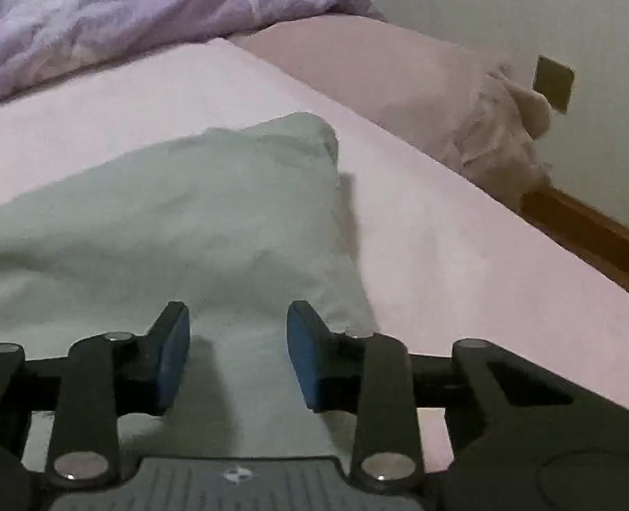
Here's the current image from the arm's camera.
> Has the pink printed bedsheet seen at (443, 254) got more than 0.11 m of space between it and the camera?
Yes.
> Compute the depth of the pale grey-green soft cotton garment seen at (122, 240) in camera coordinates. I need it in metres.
0.170
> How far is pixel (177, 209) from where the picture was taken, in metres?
0.182
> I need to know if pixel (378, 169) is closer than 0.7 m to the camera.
Yes.
